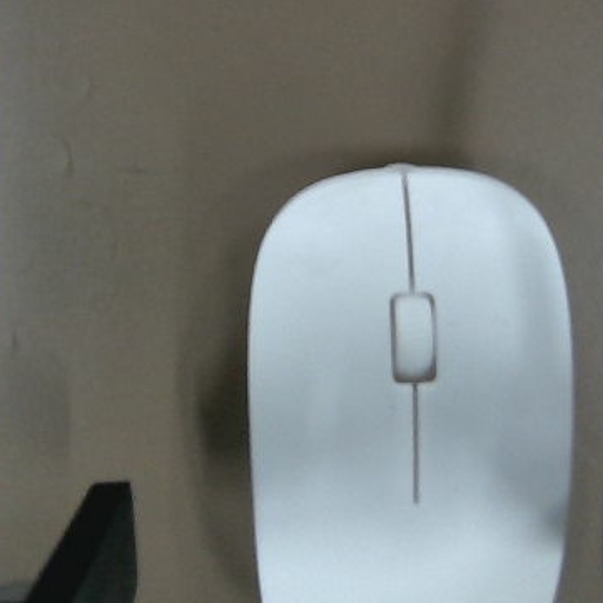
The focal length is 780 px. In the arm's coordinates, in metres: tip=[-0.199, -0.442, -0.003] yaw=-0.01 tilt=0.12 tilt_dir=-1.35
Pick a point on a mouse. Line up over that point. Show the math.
Mouse: at (408, 400)
Spot straight below the gripper: (364, 495)
Offset right in the picture ~ 0.007 m
Offset up in the picture ~ 0.030 m
Picture right, in the arm's axes = (cos(yaw), sin(yaw)) = (cos(-0.01), sin(-0.01)) = (1.000, -0.010)
Picture up, in the arm's axes = (-sin(yaw), cos(yaw)) = (0.010, 1.000)
Move = offset right * picture right + offset up * picture up = 0.007 * (1.000, -0.010) + 0.030 * (0.010, 1.000) = (0.007, 0.030) m
New position = tip + move = (-0.199, -0.442) + (0.007, 0.030) = (-0.192, -0.412) m
Distance to move = sqrt(0.007**2 + 0.030**2) = 0.031 m
Lined up before the move (within 0.02 m)? 0.031 >= 0.02, so no
